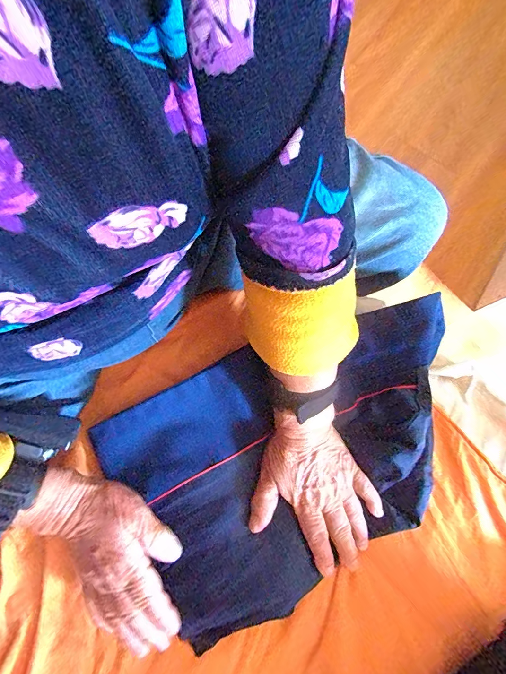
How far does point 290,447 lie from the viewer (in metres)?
0.34

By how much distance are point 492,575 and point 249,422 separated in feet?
0.97

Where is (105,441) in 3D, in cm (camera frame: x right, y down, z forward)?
(-15.1, 10.7, 35.9)

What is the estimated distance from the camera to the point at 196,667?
13.42 inches

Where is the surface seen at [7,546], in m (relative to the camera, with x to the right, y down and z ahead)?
(-0.252, 0.214, 0.359)

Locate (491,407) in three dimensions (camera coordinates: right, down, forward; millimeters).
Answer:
(274, 81, 403)

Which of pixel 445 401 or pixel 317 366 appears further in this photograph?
pixel 445 401

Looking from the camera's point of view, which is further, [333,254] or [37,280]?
[333,254]

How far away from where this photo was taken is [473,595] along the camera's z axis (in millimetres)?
353

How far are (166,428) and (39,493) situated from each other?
0.12 metres

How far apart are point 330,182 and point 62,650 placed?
48.3cm

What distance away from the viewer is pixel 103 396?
388 millimetres

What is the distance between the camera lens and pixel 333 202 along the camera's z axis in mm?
207

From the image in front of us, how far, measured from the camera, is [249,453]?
14.16 inches

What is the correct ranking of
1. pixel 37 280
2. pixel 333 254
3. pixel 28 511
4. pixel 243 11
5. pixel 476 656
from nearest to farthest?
pixel 243 11 → pixel 37 280 → pixel 333 254 → pixel 28 511 → pixel 476 656

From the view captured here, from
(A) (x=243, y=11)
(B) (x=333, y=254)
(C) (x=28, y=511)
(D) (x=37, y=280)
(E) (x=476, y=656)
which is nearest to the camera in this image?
(A) (x=243, y=11)

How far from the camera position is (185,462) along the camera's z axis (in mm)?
363

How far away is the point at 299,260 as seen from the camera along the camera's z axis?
22.6 cm

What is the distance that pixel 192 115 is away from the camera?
0.16m

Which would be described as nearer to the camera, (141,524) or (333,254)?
(333,254)

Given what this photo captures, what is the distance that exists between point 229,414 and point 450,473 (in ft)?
0.83

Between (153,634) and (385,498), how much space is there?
0.25 meters

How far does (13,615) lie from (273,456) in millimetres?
303
